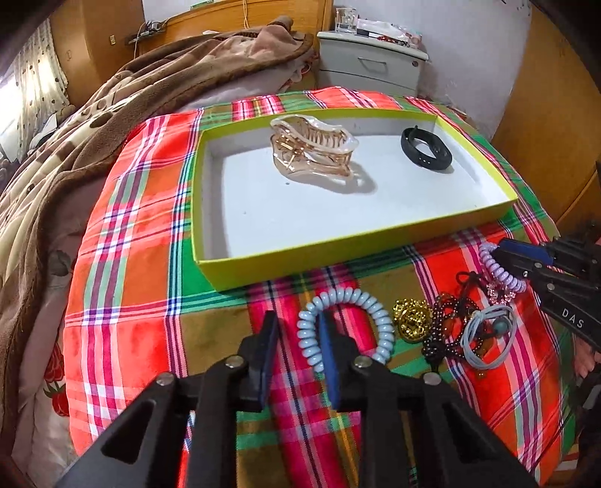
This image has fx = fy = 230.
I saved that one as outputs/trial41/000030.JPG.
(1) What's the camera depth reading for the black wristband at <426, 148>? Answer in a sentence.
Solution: The distance between the lens and the black wristband at <426, 148> is 21.8 cm.
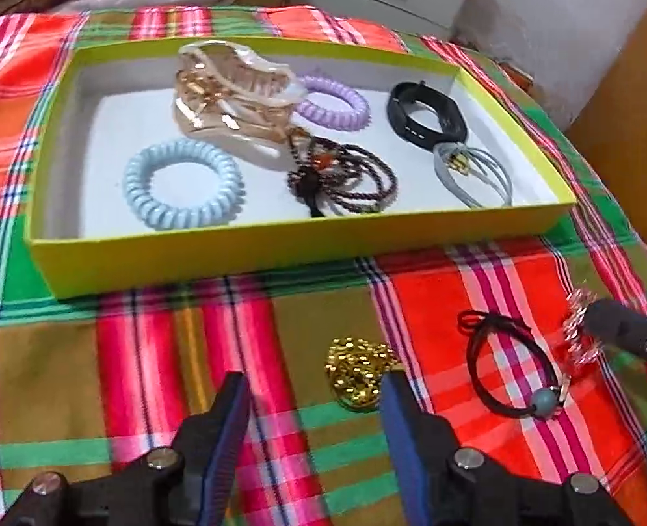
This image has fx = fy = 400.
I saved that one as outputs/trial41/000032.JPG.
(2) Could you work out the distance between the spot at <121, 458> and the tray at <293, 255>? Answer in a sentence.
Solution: As the crow flies, the spot at <121, 458> to the tray at <293, 255> is 9.7 cm.
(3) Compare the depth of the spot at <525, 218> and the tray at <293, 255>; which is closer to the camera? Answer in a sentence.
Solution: For the spot at <525, 218> versus the tray at <293, 255>, closer to the camera is the tray at <293, 255>.
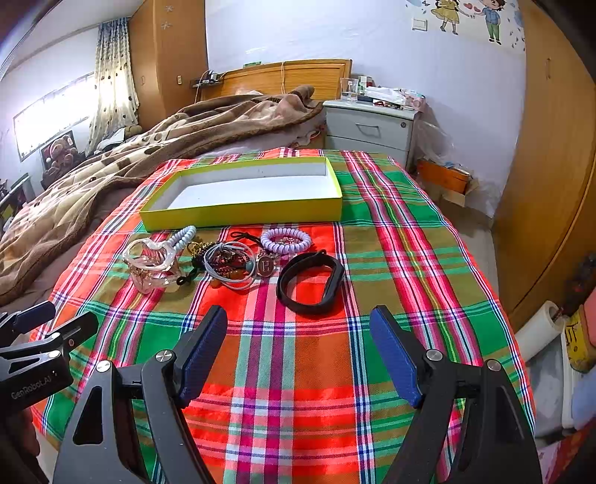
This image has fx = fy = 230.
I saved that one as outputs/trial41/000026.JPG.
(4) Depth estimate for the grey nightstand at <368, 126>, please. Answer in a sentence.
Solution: Measured from the camera, the grey nightstand at <368, 126> is 83.5 cm away.
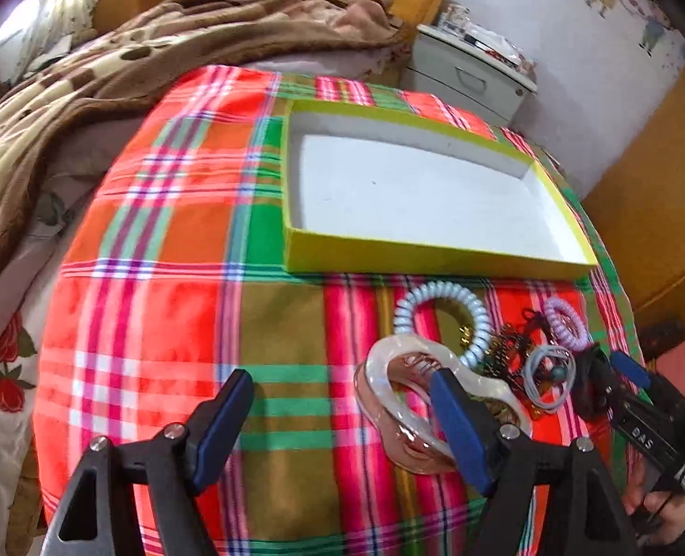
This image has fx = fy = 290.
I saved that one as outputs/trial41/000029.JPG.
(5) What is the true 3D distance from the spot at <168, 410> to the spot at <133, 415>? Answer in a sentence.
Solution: The straight-line distance between the spot at <168, 410> and the spot at <133, 415> is 1.9 cm.
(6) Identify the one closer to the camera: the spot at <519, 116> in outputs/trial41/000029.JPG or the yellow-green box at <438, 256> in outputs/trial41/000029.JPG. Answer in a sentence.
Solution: Looking at the spot at <519, 116> in outputs/trial41/000029.JPG and the yellow-green box at <438, 256> in outputs/trial41/000029.JPG, the camera sits closer to the yellow-green box at <438, 256> in outputs/trial41/000029.JPG.
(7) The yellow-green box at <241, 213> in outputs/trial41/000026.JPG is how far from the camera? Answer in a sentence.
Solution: Measured from the camera, the yellow-green box at <241, 213> in outputs/trial41/000026.JPG is 27.4 cm away.
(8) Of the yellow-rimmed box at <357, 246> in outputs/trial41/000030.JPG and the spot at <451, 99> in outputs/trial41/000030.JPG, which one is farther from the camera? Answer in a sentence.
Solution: Looking at the spot at <451, 99> in outputs/trial41/000030.JPG and the yellow-rimmed box at <357, 246> in outputs/trial41/000030.JPG, the one further back is the spot at <451, 99> in outputs/trial41/000030.JPG.
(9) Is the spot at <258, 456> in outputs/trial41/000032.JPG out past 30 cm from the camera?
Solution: no
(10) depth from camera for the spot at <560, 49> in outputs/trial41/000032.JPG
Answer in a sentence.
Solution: Measured from the camera, the spot at <560, 49> in outputs/trial41/000032.JPG is 105.8 cm away.
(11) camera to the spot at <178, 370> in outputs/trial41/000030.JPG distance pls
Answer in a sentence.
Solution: Measured from the camera, the spot at <178, 370> in outputs/trial41/000030.JPG is 10.8 cm away.
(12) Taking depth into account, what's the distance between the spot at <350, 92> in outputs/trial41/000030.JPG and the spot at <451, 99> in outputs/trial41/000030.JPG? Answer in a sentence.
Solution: Between the spot at <350, 92> in outputs/trial41/000030.JPG and the spot at <451, 99> in outputs/trial41/000030.JPG, the distance is 103.1 cm.
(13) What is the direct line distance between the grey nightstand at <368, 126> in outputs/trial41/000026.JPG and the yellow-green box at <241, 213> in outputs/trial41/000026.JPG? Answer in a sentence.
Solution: The Euclidean distance from the grey nightstand at <368, 126> in outputs/trial41/000026.JPG to the yellow-green box at <241, 213> in outputs/trial41/000026.JPG measures 82.7 cm.
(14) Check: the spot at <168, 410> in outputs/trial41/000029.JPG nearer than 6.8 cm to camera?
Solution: no
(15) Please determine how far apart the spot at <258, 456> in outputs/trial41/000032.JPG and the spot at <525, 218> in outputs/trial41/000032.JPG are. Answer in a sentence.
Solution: The estimated distance from the spot at <525, 218> in outputs/trial41/000032.JPG to the spot at <258, 456> in outputs/trial41/000032.JPG is 17.8 cm.
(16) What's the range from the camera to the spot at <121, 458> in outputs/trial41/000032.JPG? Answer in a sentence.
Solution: The spot at <121, 458> in outputs/trial41/000032.JPG has a depth from the camera of 10.4 cm.
